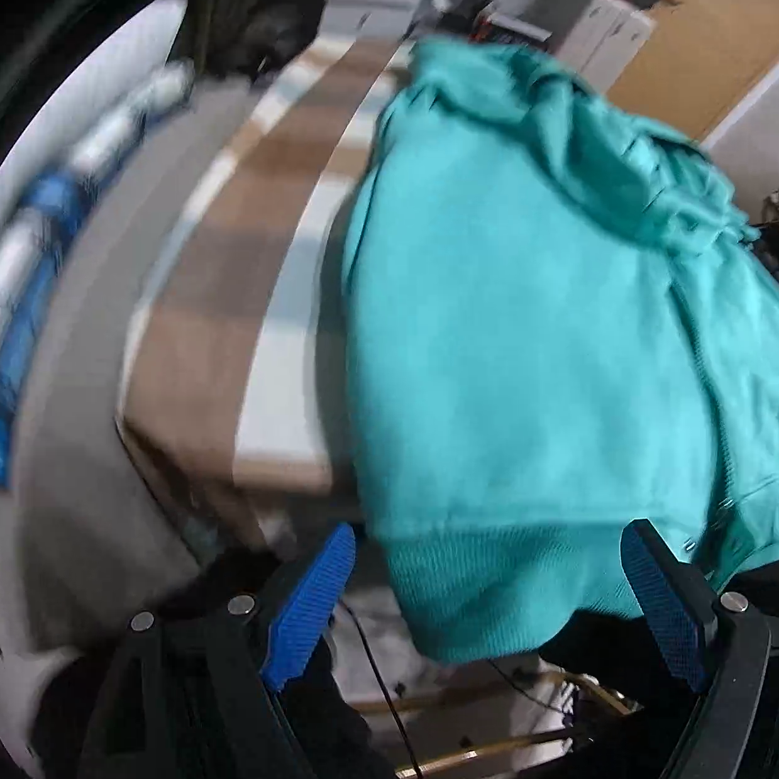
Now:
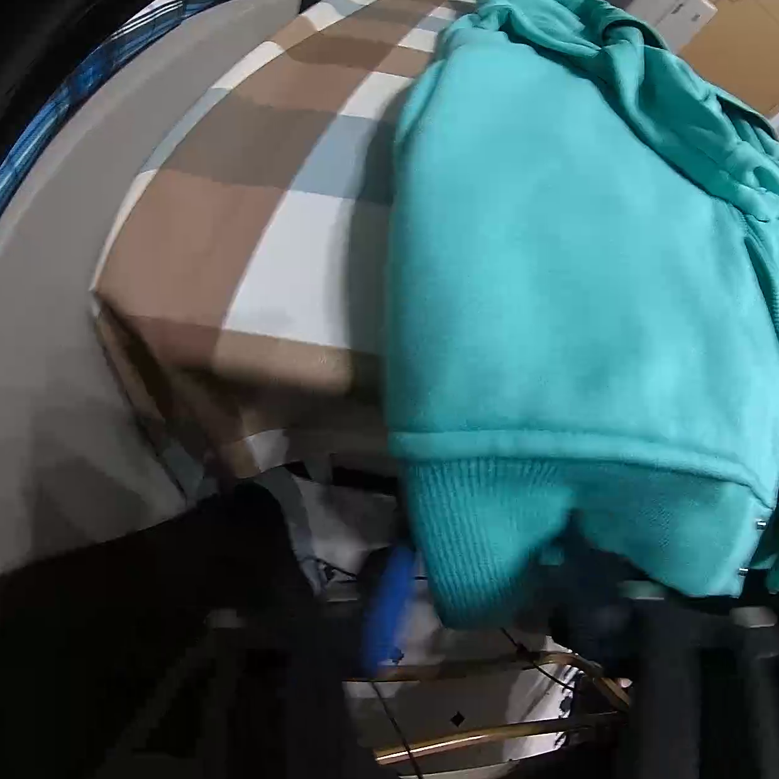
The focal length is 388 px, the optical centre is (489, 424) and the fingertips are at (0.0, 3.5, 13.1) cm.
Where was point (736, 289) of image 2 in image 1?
[656, 344]
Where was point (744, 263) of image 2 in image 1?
[667, 312]
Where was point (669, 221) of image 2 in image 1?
[592, 287]
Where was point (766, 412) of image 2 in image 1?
[685, 451]
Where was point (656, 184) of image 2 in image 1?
[581, 250]
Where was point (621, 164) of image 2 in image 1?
[547, 237]
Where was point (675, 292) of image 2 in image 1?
[598, 357]
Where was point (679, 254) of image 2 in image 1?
[602, 319]
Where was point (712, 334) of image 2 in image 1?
[633, 390]
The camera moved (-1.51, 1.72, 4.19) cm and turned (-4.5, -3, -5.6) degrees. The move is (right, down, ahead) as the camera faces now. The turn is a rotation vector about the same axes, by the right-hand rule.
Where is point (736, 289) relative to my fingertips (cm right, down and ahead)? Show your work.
Same point in image 1: (656, 344)
Lens distortion: too large to triangulate
Depth ≈ 17.3 cm
Right of the camera ≈ 13.7 cm
Down from the camera ≈ -7.5 cm
From the fingertips = (right, down, depth) − fingertips = (13.7, -7.5, 17.3) − (0.0, 3.5, 13.1) = (13.7, -11.0, 4.2) cm
Would closing now pinch that exact spot? no
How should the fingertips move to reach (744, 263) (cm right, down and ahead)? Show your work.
Same point in image 1: (667, 312)
Lens distortion: too large to triangulate
Depth ≈ 19.5 cm
Right of the camera ≈ 16.5 cm
Down from the camera ≈ -10.5 cm
From the fingertips = (right, down, depth) − fingertips = (16.5, -10.5, 19.5) − (0.0, 3.5, 13.1) = (16.5, -14.0, 6.4) cm
Would closing now pinch that exact spot? no
